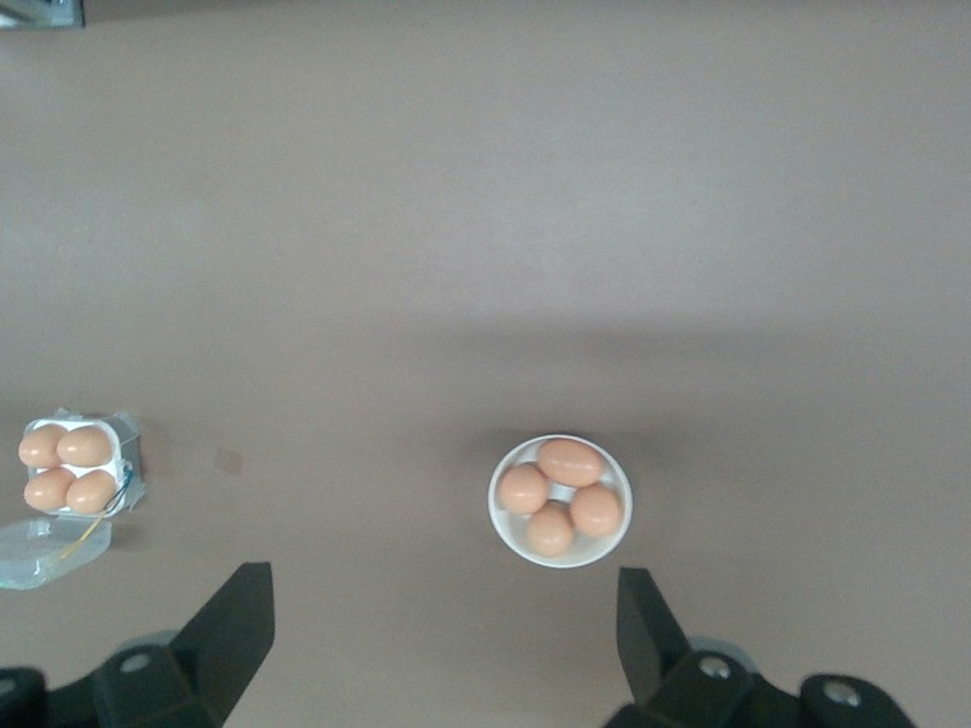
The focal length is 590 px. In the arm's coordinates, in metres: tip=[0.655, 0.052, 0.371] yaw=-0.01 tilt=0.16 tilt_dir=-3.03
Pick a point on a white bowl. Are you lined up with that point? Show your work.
White bowl: pixel (584, 549)
Where the gripper would land: (541, 376)
Error right in the image: about 0.040 m
Error up in the image: about -0.147 m
Image right, in the arm's axes = (cos(yaw), sin(yaw)) = (cos(-0.01), sin(-0.01)) = (1.000, -0.010)
Image up, in the arm's axes = (-sin(yaw), cos(yaw)) = (0.010, 1.000)
Move = error right * image right + error up * image up = 0.040 * (1.000, -0.010) + (-0.147) * (0.010, 1.000) = (0.039, -0.147) m
Goal = tip + move = (0.655, 0.052) + (0.039, -0.147) = (0.694, -0.095) m
Distance to move = sqrt(0.039^2 + (-0.147)^2) = 0.152 m
Lined up (within 0.02 m)? 0.152 >= 0.02, so no
